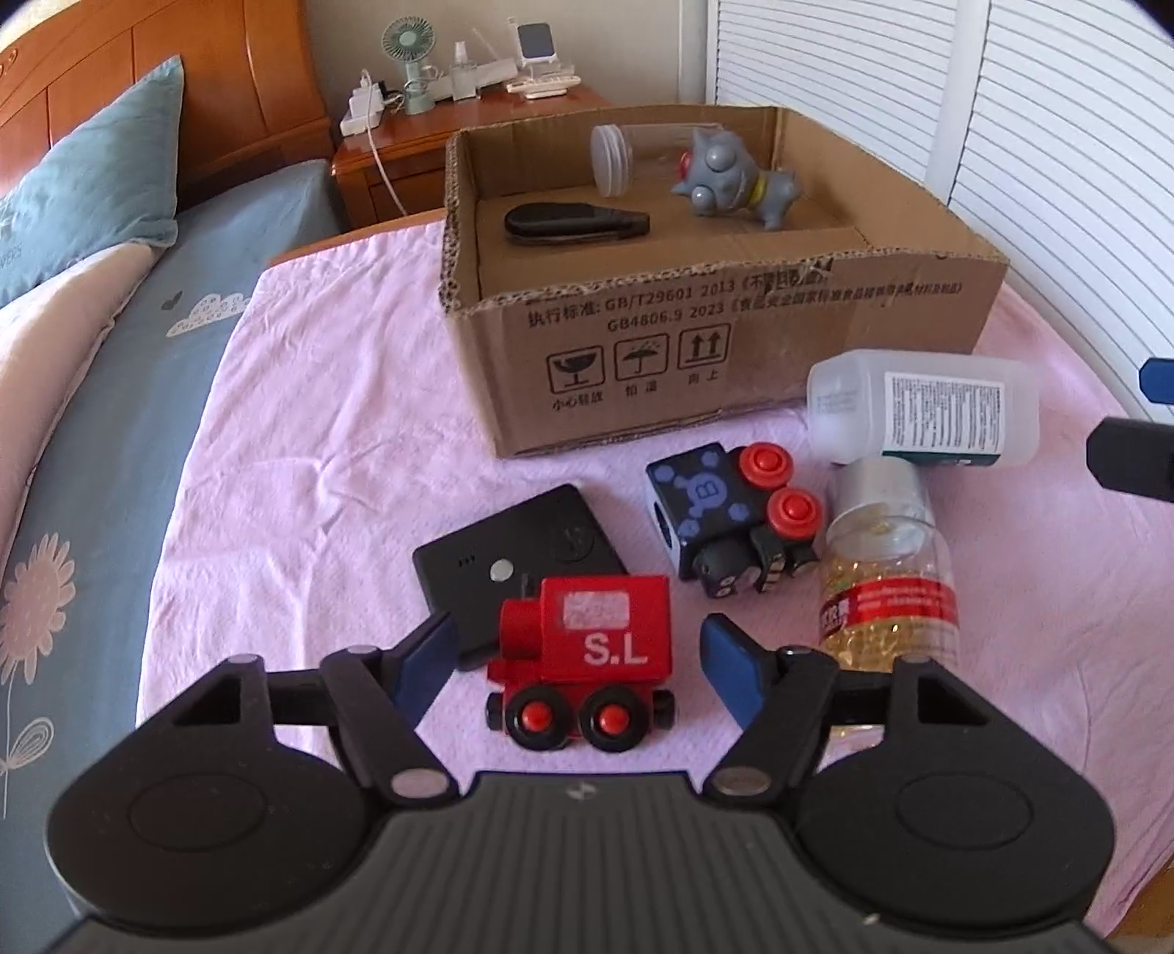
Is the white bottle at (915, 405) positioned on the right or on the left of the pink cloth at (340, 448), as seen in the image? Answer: right
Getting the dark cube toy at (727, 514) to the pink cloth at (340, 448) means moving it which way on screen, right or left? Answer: left
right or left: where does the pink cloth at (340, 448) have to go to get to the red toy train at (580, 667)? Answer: right
